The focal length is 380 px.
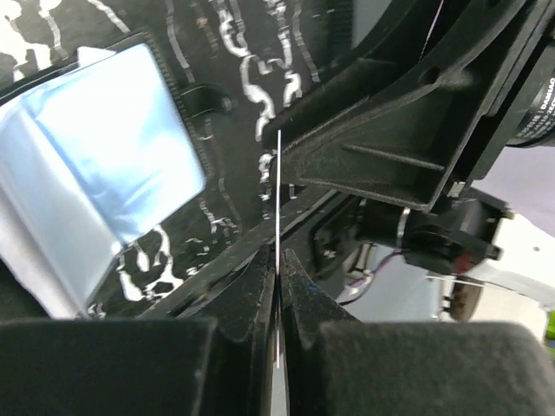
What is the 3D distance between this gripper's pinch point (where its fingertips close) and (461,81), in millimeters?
104

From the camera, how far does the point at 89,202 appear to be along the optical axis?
20.1 centimetres

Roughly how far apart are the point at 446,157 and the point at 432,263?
0.751 ft

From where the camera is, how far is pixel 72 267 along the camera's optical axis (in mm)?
177

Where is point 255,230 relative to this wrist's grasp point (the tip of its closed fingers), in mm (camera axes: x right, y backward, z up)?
(-19, -175, 0)

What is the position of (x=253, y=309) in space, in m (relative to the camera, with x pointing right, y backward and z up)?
(-0.005, -0.085, -0.023)

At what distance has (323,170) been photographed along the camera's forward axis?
0.589 feet

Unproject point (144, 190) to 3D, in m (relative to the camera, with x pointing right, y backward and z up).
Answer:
(-0.079, -0.224, 0.011)

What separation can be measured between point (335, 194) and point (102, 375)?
1.273 ft

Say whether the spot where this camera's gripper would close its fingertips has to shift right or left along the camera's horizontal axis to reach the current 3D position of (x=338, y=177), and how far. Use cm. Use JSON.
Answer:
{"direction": "right", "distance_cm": 3.0}

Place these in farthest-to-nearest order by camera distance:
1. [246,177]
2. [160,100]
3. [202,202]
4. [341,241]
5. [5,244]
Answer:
[341,241] > [246,177] > [202,202] > [160,100] > [5,244]

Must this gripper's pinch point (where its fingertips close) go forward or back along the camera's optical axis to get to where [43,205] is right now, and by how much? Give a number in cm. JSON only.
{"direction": "forward", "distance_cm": 1.9}

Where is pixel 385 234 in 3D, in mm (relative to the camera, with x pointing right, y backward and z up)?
(120, -416, -29)

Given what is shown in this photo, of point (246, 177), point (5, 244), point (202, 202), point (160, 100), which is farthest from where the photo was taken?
point (246, 177)

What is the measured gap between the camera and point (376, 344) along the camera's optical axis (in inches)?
1.27

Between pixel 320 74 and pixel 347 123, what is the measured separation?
0.20 meters

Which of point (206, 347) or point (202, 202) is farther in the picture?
point (202, 202)

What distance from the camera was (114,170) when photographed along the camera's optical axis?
0.682ft

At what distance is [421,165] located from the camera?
173mm

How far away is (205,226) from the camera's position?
0.924 ft

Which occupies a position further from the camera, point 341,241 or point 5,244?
point 341,241

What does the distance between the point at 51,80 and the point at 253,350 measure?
0.602 ft

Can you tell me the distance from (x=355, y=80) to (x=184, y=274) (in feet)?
0.59

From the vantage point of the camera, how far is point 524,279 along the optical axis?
1.108ft

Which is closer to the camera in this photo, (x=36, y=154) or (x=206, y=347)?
(x=206, y=347)

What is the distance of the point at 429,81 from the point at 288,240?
232mm

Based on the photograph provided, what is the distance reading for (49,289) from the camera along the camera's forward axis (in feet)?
0.53
